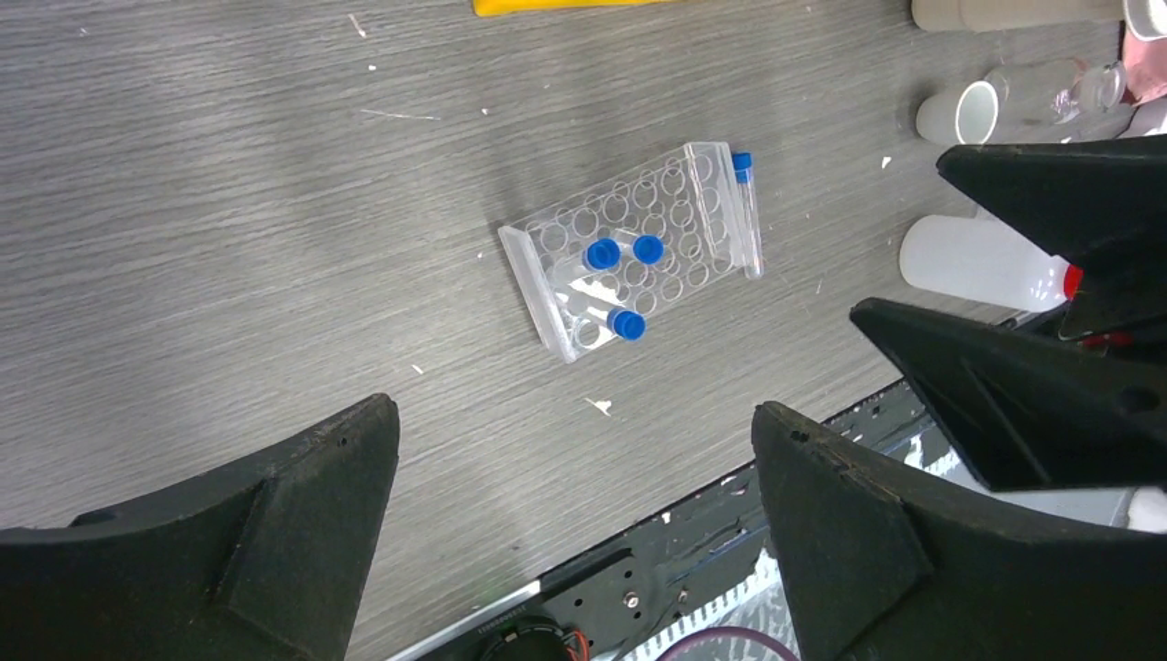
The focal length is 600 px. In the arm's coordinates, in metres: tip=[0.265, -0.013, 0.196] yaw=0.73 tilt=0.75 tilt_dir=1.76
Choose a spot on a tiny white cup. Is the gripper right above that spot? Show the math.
Tiny white cup: at (958, 113)
Going straight down, the gripper lands at: (424, 289)
Gap right in the picture ≈ 0.374 m
Gap up in the picture ≈ 0.104 m
Picture right, in the arm's axes = (cos(yaw), sin(yaw)) = (cos(0.73), sin(0.73)) = (0.745, 0.667)
Picture up, in the arm's axes = (-sin(yaw), cos(yaw)) = (-0.667, 0.745)
Move = gap right × picture right + gap up × picture up = 0.374 × (0.745, 0.667) + 0.104 × (-0.667, 0.745) = (0.209, 0.327) m
New position = tip + move = (0.265, -0.013) + (0.209, 0.327) = (0.474, 0.314) m
Length of the move = √(0.209² + 0.327²) = 0.388 m
Lined up (within 0.02 m)? 0.388 ≥ 0.02, so no
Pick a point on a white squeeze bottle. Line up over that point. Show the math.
White squeeze bottle: at (970, 260)
Going straight down, the gripper lands at: (424, 289)
Gap right in the picture ≈ 0.379 m
Gap up in the picture ≈ 0.002 m
Picture right, in the arm's axes = (cos(yaw), sin(yaw)) = (cos(0.73), sin(0.73)) = (0.745, 0.667)
Picture up, in the arm's axes = (-sin(yaw), cos(yaw)) = (-0.667, 0.745)
Move = gap right × picture right + gap up × picture up = 0.379 × (0.745, 0.667) + 0.002 × (-0.667, 0.745) = (0.281, 0.254) m
New position = tip + move = (0.265, -0.013) + (0.281, 0.254) = (0.546, 0.241) m
Length of the move = √(0.281² + 0.254²) = 0.379 m
Lined up to begin with (within 0.02 m)? 0.379 ≥ 0.02, so no
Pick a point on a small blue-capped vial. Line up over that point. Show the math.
Small blue-capped vial: at (597, 258)
Going straight down, the gripper lands at: (424, 289)
Gap right in the picture ≈ 0.060 m
Gap up in the picture ≈ 0.023 m
Picture right, in the arm's axes = (cos(yaw), sin(yaw)) = (cos(0.73), sin(0.73)) = (0.745, 0.667)
Picture up, in the arm's axes = (-sin(yaw), cos(yaw)) = (-0.667, 0.745)
Move = gap right × picture right + gap up × picture up = 0.060 × (0.745, 0.667) + 0.023 × (-0.667, 0.745) = (0.029, 0.057) m
New position = tip + move = (0.265, -0.013) + (0.029, 0.057) = (0.294, 0.044) m
Length of the move = √(0.029² + 0.057²) = 0.064 m
Lined up to begin with (within 0.02 m)? 0.064 ≥ 0.02, so no
